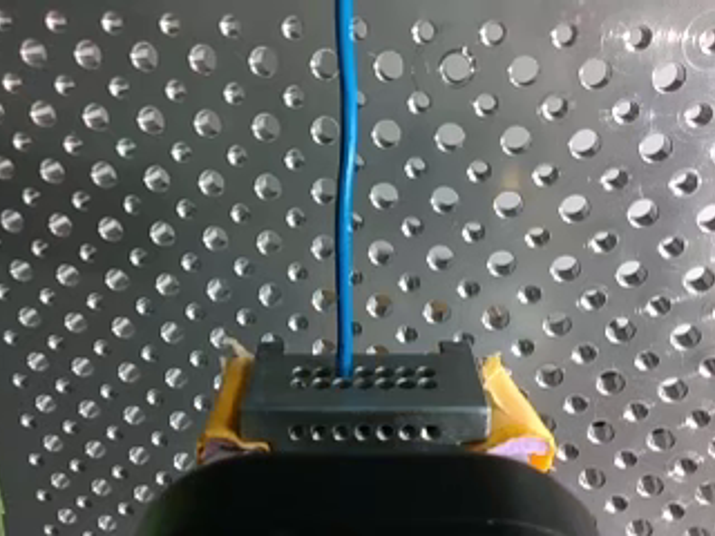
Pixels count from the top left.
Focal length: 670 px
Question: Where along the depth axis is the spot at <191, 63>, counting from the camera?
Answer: 21.8 cm.

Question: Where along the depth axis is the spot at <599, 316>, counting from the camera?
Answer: 22.3 cm.

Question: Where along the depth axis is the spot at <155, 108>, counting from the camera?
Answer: 22.6 cm.

